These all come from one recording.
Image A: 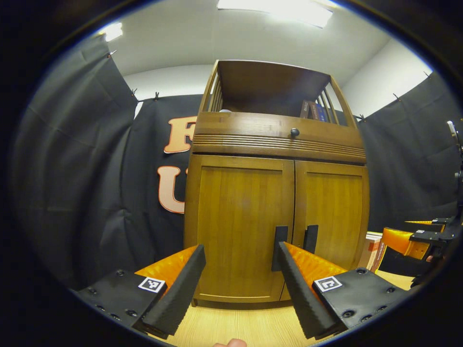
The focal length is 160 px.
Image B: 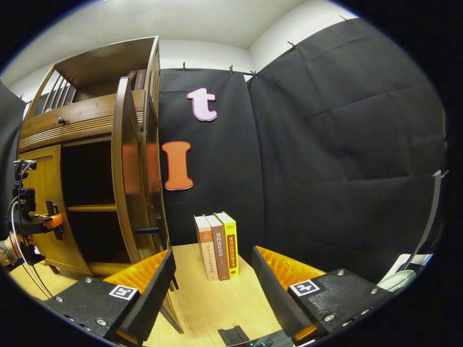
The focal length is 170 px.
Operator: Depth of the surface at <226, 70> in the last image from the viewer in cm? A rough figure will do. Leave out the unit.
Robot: 110
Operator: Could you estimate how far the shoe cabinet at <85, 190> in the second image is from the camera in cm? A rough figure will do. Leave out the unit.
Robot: 61
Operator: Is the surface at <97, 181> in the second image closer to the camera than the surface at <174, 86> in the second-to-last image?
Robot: yes
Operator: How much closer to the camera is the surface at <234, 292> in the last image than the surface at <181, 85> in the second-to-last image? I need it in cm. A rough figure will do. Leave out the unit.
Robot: 75
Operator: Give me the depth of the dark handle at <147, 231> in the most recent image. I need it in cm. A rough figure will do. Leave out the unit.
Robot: 17
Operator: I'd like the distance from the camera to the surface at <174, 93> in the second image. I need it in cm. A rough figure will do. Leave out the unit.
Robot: 94
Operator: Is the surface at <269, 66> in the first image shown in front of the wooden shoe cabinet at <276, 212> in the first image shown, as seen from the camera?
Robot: no
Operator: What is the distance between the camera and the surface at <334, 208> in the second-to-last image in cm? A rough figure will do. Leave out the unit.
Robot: 36
